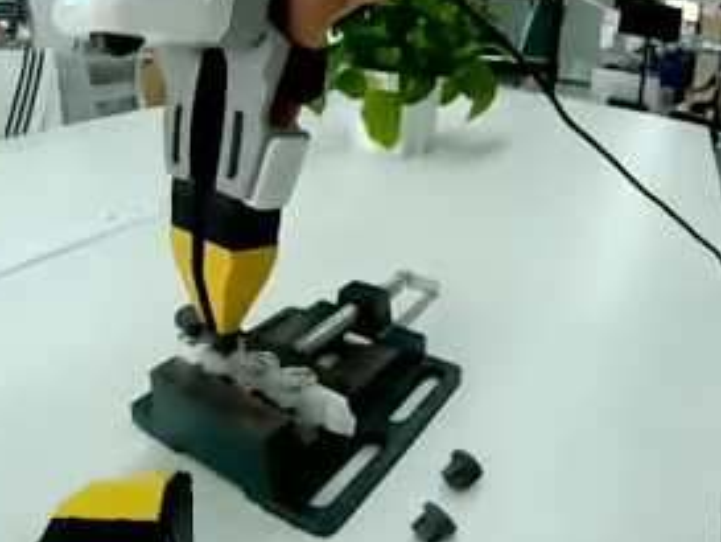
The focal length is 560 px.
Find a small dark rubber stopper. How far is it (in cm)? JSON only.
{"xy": [437, 524], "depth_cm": 22.0}
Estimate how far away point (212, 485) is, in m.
0.234
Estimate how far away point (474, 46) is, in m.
0.822
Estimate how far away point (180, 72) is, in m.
0.217
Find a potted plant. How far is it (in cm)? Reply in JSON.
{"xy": [402, 48], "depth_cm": 80.1}
